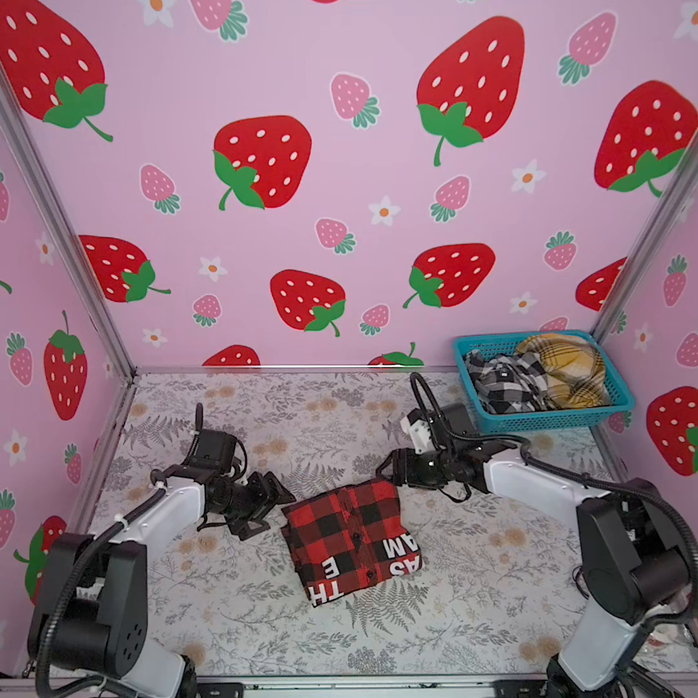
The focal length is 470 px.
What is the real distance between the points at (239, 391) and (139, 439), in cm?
26.3
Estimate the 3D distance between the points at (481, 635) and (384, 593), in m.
0.181
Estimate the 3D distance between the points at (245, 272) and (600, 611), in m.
0.904
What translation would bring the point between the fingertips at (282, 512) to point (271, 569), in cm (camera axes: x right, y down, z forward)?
-2.2, 11.1, 0.8
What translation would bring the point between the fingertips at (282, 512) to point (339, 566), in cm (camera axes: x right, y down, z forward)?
10.6, 8.7, -4.8
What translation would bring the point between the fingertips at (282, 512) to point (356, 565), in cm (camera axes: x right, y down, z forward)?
13.7, 8.6, -4.8
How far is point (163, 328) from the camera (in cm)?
117.7
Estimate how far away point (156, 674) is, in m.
0.590
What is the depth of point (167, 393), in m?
1.187
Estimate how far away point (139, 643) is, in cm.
47.7
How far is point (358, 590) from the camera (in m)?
0.857
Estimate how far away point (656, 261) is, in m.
0.990
